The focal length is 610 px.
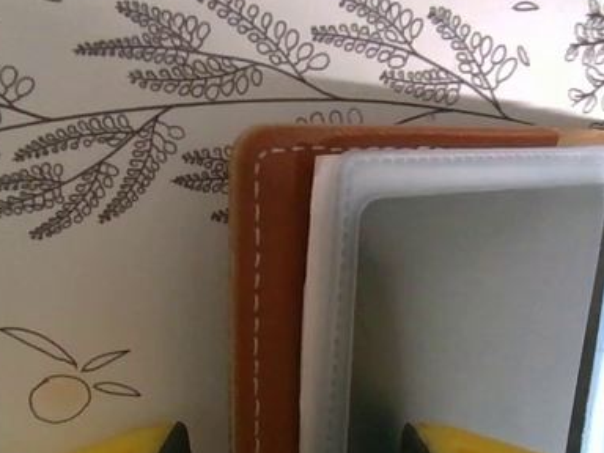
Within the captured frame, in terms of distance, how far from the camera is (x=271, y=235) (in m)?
0.080

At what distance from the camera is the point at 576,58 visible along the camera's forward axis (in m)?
0.110

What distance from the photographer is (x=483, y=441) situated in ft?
0.268

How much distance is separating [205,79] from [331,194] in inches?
1.03

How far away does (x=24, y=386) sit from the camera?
0.088 m

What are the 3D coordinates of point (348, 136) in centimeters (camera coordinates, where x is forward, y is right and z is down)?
(8.6, 0.6, -1.3)

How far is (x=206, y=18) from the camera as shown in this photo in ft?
0.282

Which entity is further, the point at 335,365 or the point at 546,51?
the point at 546,51

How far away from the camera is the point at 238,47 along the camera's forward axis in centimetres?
8.9

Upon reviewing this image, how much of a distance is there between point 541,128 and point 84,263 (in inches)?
3.19

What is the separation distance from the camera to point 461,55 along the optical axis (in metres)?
0.102

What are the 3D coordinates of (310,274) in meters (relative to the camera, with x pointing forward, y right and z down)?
(0.081, 0.001, 0.006)

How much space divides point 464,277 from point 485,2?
4.6 centimetres

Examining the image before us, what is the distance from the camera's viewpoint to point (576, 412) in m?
0.112

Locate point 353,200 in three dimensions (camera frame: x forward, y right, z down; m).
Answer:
(0.080, 0.007, -0.003)

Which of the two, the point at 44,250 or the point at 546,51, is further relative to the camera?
the point at 546,51

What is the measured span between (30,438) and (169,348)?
0.024 m

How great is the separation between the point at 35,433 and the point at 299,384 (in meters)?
0.041

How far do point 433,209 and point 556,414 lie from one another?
0.165ft

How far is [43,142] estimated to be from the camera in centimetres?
8.2

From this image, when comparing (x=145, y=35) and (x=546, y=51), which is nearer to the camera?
(x=145, y=35)
